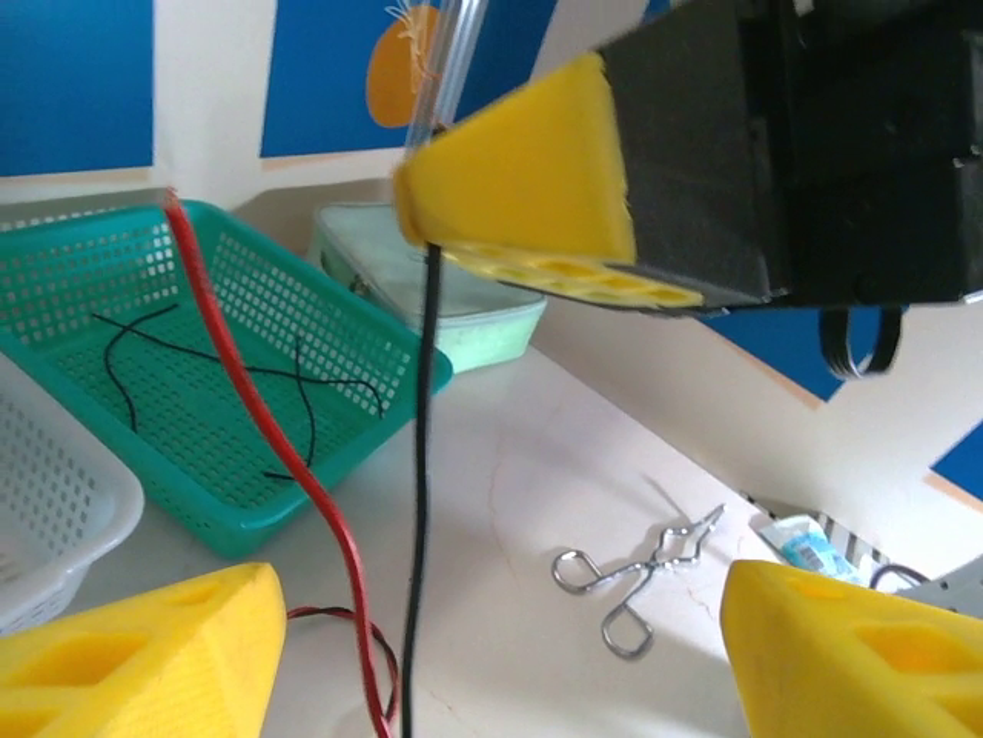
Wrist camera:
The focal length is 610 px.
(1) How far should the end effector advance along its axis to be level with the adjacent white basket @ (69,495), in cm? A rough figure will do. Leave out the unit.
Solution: 23
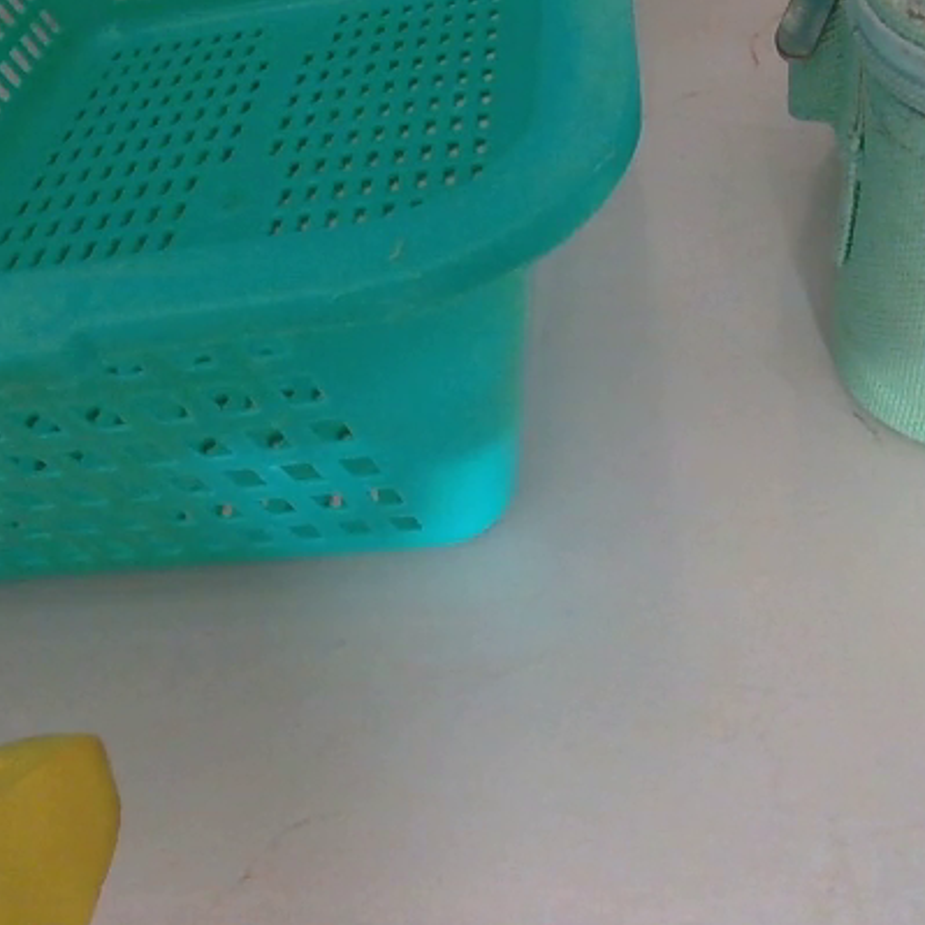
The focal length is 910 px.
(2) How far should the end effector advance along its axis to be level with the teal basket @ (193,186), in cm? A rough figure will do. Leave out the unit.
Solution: 24
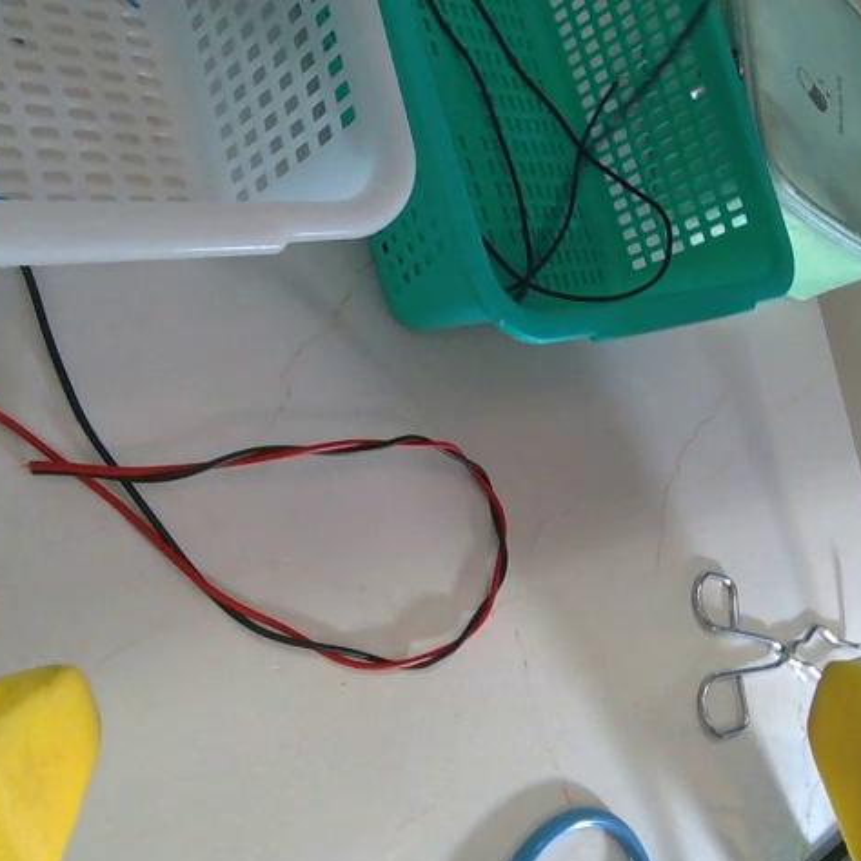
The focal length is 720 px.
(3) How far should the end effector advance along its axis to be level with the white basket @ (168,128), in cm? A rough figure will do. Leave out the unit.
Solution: 27
